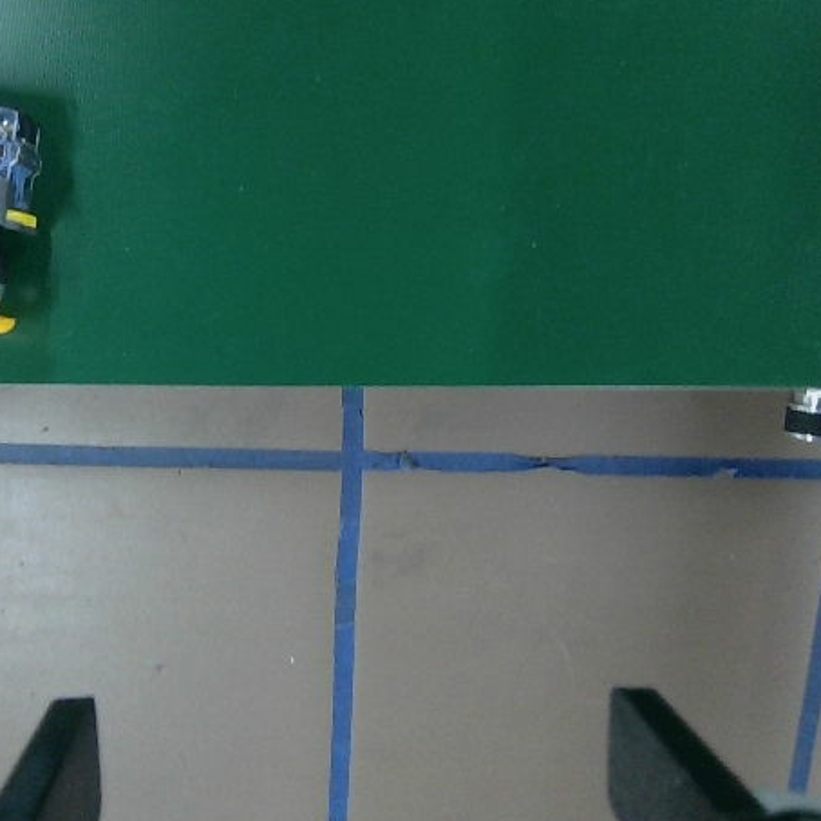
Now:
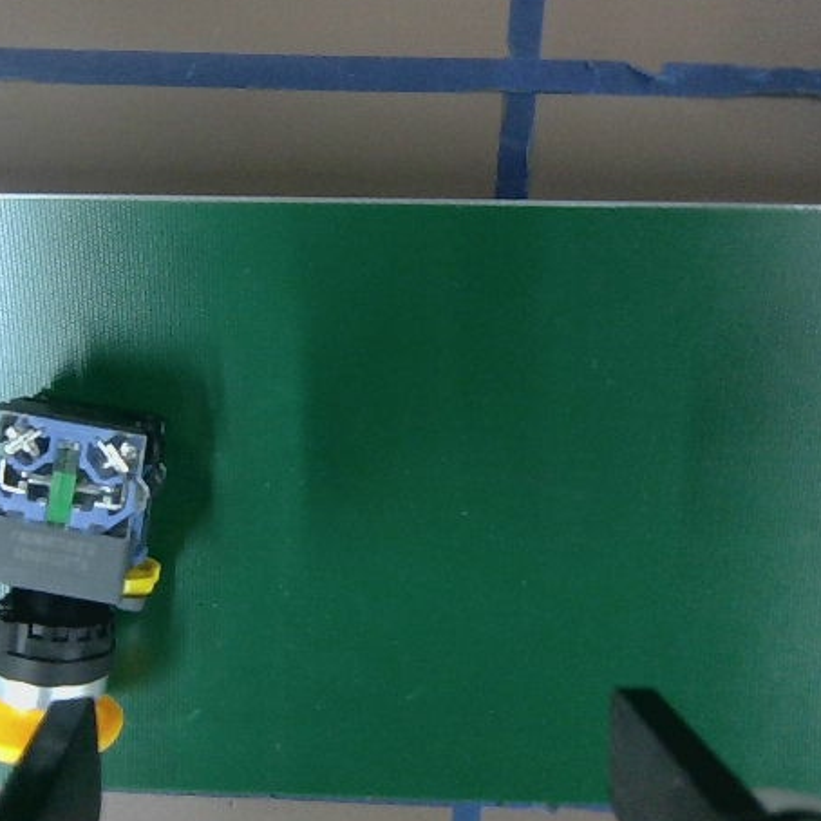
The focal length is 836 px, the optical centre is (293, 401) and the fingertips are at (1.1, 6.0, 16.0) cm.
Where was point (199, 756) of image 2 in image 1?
[73, 364]
